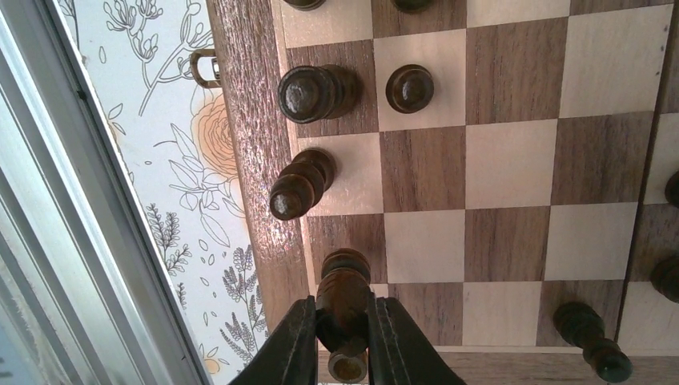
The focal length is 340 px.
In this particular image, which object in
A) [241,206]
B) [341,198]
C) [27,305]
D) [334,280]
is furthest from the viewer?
[27,305]

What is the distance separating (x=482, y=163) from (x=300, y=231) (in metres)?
0.073

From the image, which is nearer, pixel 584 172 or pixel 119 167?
pixel 584 172

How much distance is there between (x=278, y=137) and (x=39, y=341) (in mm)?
203

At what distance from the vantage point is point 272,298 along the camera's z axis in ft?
0.489

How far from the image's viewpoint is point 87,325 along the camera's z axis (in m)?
0.195

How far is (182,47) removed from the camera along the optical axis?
145 mm

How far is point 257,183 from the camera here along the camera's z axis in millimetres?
134

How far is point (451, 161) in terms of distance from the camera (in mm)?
122

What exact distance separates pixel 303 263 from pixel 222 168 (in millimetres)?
59

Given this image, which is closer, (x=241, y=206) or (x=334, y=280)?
(x=334, y=280)

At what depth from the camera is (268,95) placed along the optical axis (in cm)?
12.3

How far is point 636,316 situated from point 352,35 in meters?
0.149

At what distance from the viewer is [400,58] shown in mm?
114

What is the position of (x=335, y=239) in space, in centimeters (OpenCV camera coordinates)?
(-0.2, 1.7, 13.7)

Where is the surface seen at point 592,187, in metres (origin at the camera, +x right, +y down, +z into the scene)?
(0.088, -0.003, 0.118)

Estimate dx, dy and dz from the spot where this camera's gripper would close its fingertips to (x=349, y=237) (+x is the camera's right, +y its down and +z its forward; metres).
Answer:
(0.001, -0.018, 0.041)

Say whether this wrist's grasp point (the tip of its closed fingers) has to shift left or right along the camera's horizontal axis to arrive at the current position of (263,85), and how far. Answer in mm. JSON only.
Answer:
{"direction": "left", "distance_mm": 30}

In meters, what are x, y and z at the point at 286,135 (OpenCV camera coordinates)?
(-0.020, -0.022, 0.127)

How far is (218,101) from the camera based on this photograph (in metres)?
0.150

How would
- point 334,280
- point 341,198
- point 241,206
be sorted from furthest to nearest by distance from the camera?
point 241,206
point 341,198
point 334,280

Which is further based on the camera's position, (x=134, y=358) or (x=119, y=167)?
(x=134, y=358)

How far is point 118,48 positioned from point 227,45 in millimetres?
65

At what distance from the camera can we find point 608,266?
0.126 metres

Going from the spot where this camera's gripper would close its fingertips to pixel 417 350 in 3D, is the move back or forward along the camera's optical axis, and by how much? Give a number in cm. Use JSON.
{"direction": "back", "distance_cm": 3.2}

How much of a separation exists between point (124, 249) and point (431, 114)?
0.559ft

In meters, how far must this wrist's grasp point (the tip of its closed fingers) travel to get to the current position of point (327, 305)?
0.006
